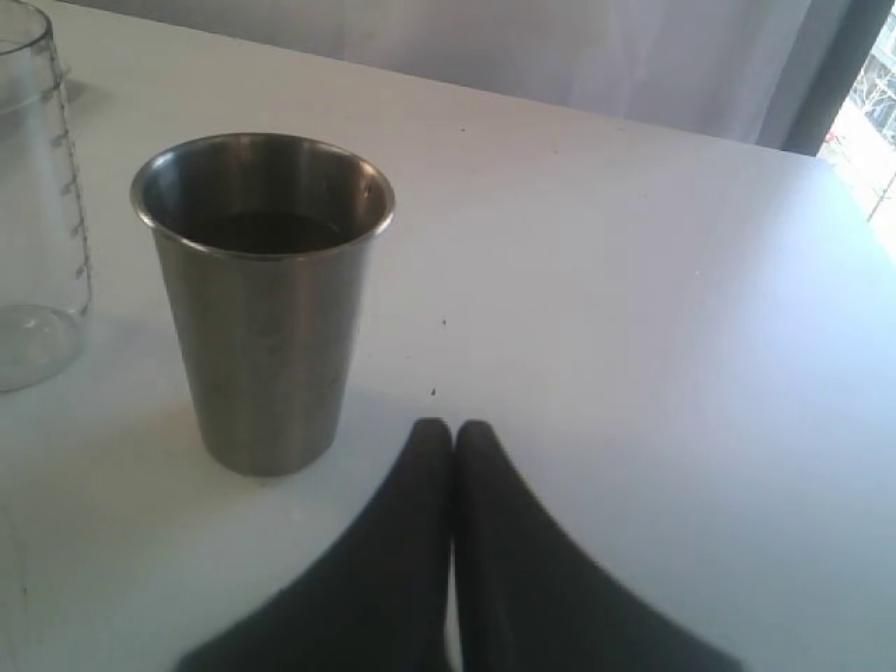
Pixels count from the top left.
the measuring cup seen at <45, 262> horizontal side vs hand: left
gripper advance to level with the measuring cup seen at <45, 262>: 0.18m
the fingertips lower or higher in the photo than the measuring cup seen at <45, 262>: lower
